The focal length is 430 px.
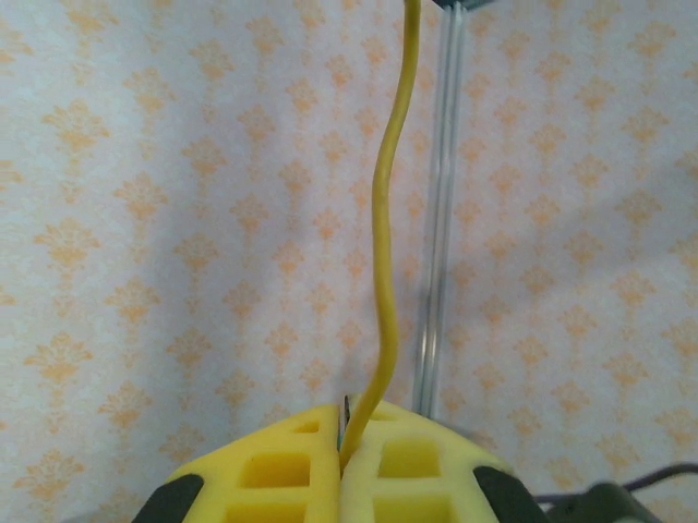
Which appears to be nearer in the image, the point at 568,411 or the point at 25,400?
the point at 25,400

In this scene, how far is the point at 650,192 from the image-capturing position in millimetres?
623

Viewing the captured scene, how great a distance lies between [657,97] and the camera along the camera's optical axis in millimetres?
621

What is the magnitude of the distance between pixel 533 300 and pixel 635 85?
0.364m

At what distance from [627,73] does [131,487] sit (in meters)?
0.893

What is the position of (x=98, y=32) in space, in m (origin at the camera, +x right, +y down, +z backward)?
(-0.261, -0.246, -0.453)

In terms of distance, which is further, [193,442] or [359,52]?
[359,52]

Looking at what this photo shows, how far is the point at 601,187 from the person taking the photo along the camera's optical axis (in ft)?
2.192

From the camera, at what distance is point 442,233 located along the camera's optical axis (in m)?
0.855

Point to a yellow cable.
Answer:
(385,251)

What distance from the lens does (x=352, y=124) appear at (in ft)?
2.349

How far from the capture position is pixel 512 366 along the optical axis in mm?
759

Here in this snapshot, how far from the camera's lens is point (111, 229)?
1.556 ft

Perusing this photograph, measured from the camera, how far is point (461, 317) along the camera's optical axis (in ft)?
2.739

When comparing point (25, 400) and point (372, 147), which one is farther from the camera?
point (372, 147)

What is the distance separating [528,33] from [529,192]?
0.285m

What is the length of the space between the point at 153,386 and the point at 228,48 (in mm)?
438

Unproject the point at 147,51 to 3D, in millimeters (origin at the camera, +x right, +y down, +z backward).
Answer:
(-225, -242, -488)
